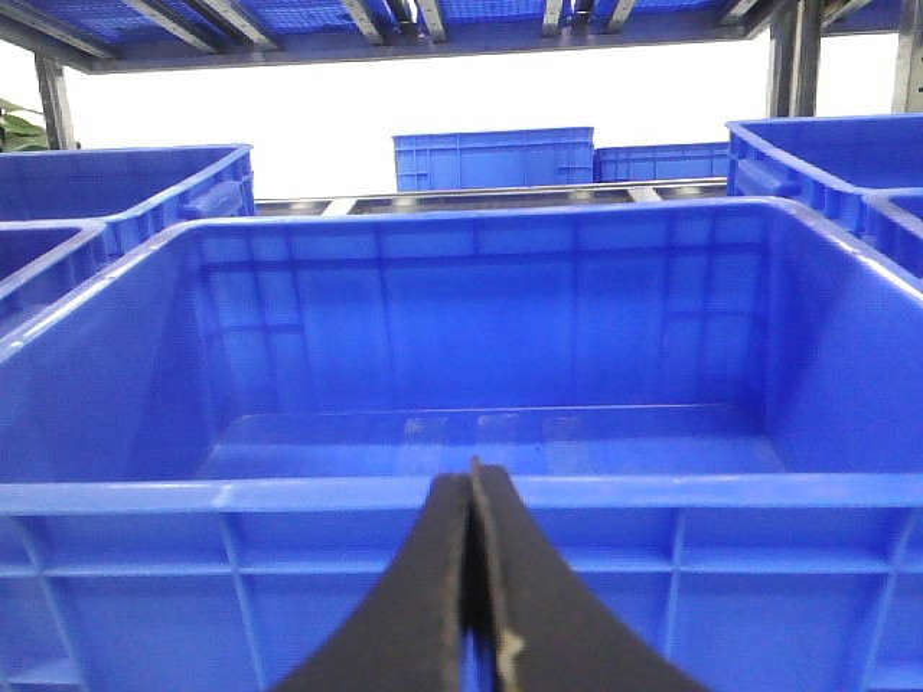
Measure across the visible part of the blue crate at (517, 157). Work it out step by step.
True span ≈ 40.3 cm
Edge pixels: (395, 163), (592, 155)
Span in the image = √((592 − 395)² + (163 − 155)²) = 197 px
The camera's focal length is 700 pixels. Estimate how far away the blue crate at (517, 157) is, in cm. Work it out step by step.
Depth = focal length × true span / span in the image = 700 × 40.3 / 197 = 143.2 cm
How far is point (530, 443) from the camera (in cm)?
50.0
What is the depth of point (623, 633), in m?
0.071
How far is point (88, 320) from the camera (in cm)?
37.6
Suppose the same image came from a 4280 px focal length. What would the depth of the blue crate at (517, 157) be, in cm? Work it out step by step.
Depth = focal length × true span / span in the image = 4280 × 40.3 / 197 = 875.6 cm
